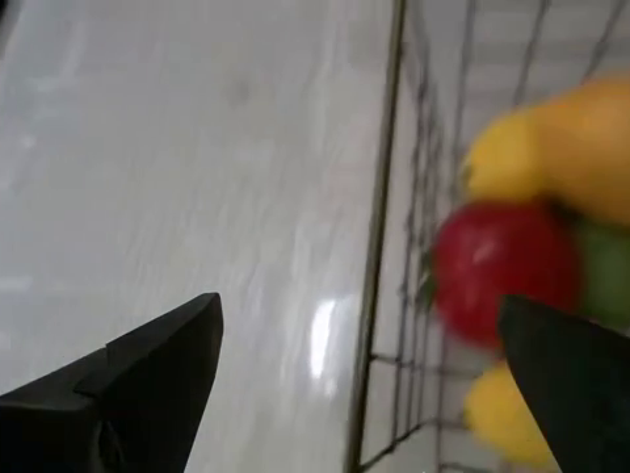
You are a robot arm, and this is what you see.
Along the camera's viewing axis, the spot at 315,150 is 27.2 centimeters out.
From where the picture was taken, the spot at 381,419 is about 22.0 centimeters away.
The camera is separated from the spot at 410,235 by 24.1 centimeters.
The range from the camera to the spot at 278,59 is 29.9 centimeters.
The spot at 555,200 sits 17.5 centimeters from the camera.
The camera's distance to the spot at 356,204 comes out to 25.5 centimeters.
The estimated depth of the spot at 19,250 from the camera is 31.2 centimeters.
